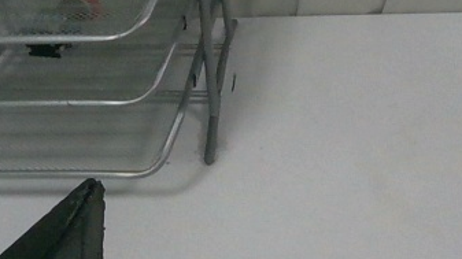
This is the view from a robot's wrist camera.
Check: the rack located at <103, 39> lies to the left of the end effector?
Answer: yep
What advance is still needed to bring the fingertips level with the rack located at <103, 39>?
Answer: roughly 25.0 cm
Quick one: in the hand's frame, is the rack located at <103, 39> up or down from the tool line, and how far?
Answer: 10.3 cm down
